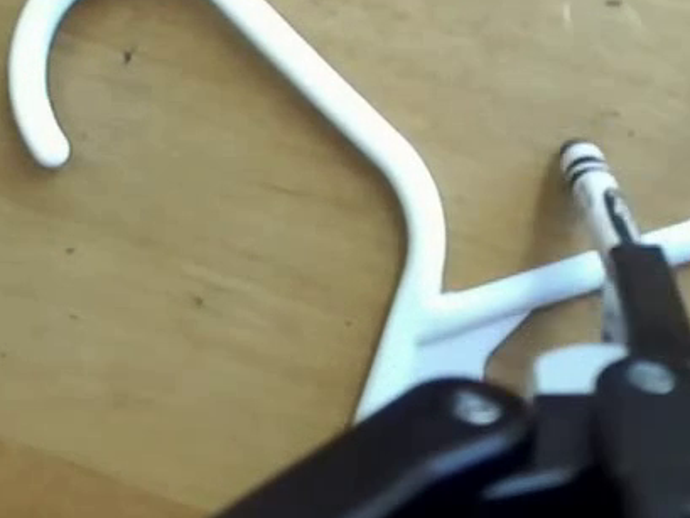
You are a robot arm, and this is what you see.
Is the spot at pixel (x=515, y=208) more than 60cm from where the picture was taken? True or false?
False.
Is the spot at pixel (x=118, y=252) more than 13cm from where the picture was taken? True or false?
True.
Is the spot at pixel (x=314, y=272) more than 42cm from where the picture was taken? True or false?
False.
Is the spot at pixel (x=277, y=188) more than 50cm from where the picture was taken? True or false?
False.
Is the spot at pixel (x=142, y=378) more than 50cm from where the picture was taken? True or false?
False.
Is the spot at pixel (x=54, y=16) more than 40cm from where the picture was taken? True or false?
False.
